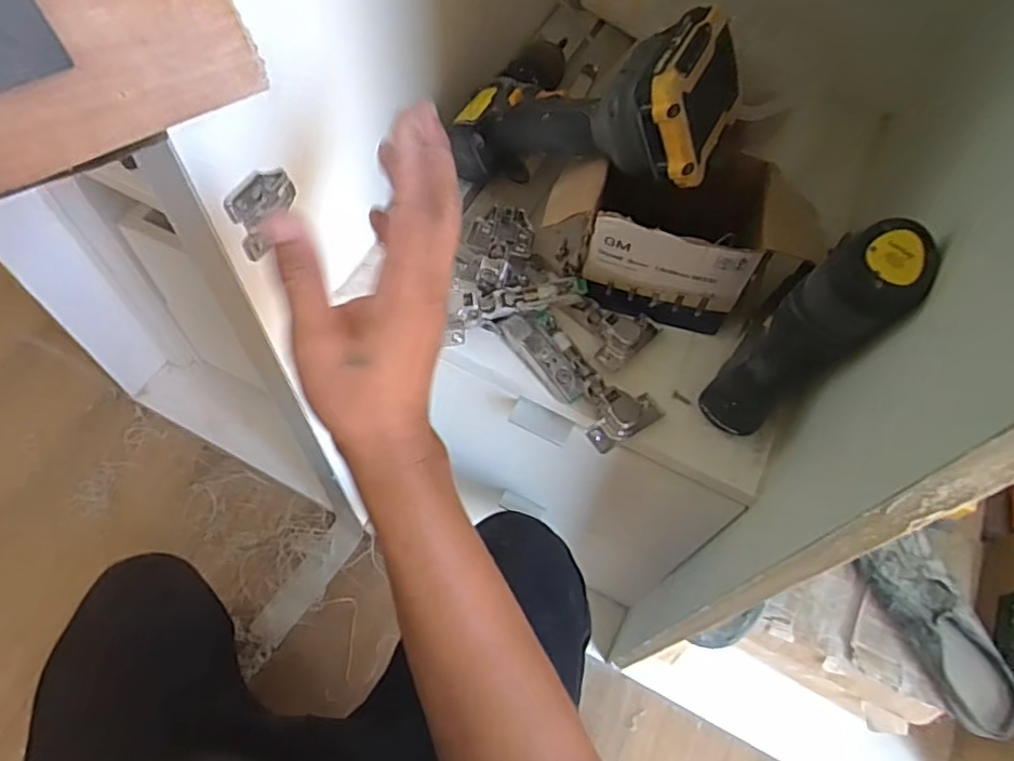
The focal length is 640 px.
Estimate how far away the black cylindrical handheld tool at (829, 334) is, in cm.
41.6
